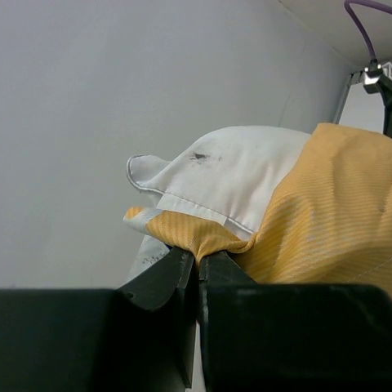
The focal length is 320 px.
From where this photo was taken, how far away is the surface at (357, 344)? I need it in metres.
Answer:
The camera is 0.029 metres from the surface at (357, 344).
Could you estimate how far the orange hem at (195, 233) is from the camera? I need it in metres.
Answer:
0.124 metres.
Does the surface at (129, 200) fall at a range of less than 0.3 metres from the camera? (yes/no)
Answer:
No.
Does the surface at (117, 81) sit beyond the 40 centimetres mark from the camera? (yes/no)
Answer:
Yes.
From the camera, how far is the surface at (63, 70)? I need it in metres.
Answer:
It's 0.562 metres away.
